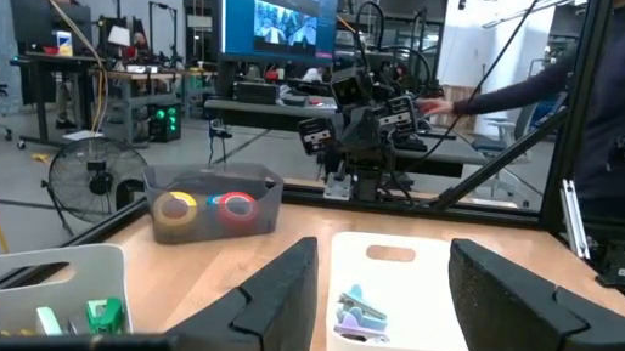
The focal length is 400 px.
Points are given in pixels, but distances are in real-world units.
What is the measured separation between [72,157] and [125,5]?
9.848 ft

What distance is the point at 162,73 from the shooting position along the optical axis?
16.245 feet

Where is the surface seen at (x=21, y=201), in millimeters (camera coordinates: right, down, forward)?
(-2153, 192, 3083)

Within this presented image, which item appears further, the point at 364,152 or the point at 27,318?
the point at 364,152

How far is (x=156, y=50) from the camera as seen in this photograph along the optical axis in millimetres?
5137

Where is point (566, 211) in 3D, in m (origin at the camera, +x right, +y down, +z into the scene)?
(0.468, 0.067, 0.686)

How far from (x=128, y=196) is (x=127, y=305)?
0.43 m

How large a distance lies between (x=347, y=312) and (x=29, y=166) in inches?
172.06

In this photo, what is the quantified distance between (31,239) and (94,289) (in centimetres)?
268.3

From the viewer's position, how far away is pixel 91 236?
54.7cm

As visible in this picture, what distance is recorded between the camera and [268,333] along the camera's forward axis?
0.06 m

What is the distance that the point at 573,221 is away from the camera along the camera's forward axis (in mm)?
665

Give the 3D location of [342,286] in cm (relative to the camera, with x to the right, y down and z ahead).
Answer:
(3.4, 12.4, 43.8)

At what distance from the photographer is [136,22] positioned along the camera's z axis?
480.4 centimetres

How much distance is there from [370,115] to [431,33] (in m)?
4.74

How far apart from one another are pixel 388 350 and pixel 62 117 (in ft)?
17.00

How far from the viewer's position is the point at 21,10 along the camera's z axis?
4.03 meters

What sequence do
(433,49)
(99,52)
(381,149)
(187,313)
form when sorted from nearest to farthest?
(187,313) → (381,149) → (99,52) → (433,49)

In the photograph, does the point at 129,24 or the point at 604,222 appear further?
the point at 129,24

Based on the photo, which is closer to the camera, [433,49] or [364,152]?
[364,152]

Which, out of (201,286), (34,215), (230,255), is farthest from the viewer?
(34,215)

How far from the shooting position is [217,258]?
21.24 inches

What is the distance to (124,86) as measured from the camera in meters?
4.72
